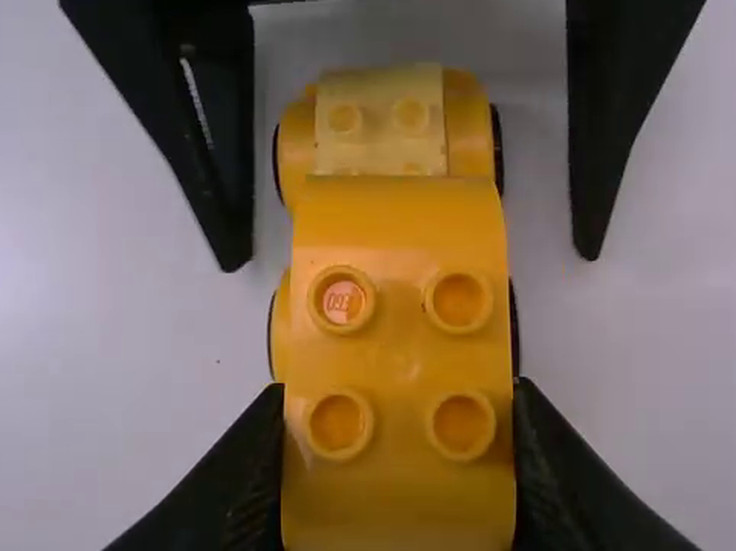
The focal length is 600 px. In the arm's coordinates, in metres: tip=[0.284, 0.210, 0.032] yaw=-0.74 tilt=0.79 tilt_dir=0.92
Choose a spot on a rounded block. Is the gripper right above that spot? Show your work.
Rounded block: pixel (399, 339)
Spot straight below the gripper: (397, 414)
Offset right in the image ~ 0.003 m
Offset up in the image ~ 0.010 m
Image right, in the arm's axes = (cos(yaw), sin(yaw)) = (cos(-0.74), sin(-0.74)) = (0.738, -0.674)
Image up, in the arm's axes = (-sin(yaw), cos(yaw)) = (0.674, 0.738)
Move = offset right * image right + offset up * image up = 0.003 * (0.738, -0.674) + 0.010 * (0.674, 0.738) = (0.009, 0.005) m
Target = tip + move = (0.284, 0.210) + (0.009, 0.005) = (0.293, 0.215) m
Length of the move = sqrt(0.009**2 + 0.005**2) = 0.010 m
Lined up (within 0.02 m)? 0.010 < 0.02, so yes
